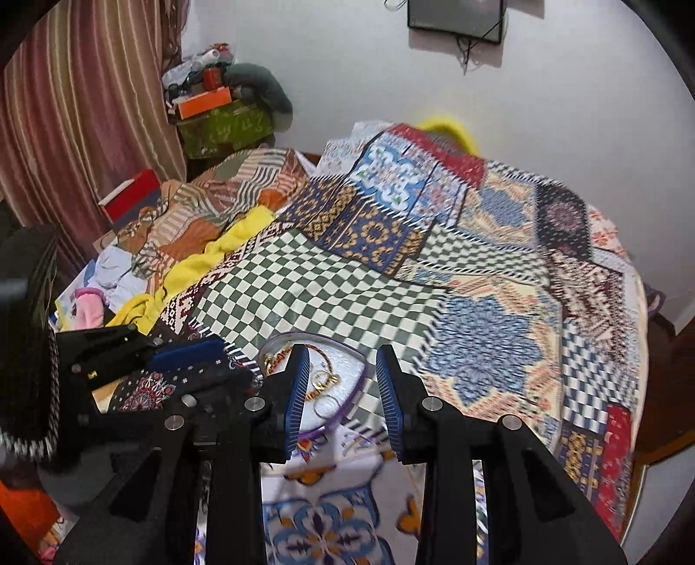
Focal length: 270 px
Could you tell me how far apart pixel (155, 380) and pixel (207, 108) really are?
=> 1341mm
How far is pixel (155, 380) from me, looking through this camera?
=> 241mm
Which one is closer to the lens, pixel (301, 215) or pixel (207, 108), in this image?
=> Pixel (301, 215)
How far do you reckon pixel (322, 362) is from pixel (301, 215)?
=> 273mm
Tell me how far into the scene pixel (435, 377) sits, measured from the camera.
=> 231mm
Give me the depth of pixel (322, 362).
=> 236mm
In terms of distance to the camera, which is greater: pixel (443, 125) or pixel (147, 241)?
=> Pixel (443, 125)
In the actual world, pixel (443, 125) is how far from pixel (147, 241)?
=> 1259mm
